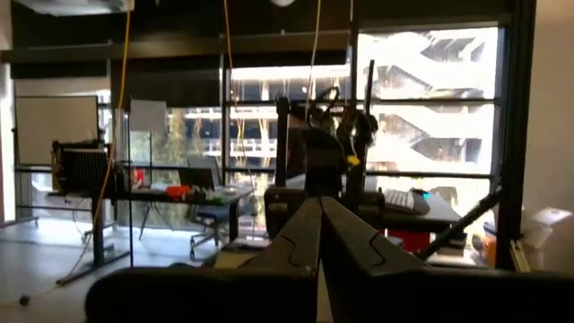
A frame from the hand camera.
the point at 543,140 depth estimate: 2.50 m
the point at 409,72 camera depth: 2.98 m
the point at 21,109 camera distance: 2.87 m
the point at 381,17/the point at 76,289 closer to camera: the point at 76,289
depth excess of the point at 265,14 over the point at 352,256: 3.13 m
the point at 21,109 distance from the point at 265,14: 2.67 m
the point at 543,140 to the point at 381,17 straight line: 1.88 m
